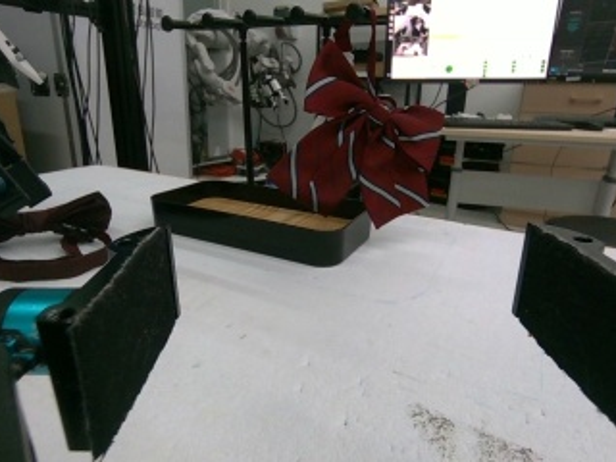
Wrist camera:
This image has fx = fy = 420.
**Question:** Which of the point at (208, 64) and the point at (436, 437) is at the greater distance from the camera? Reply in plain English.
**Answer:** The point at (208, 64) is the farther one.

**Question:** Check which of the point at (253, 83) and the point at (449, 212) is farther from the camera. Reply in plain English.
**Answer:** The point at (253, 83), it's more distant.

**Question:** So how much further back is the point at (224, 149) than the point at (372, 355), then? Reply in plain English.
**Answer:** 2.92 m farther.

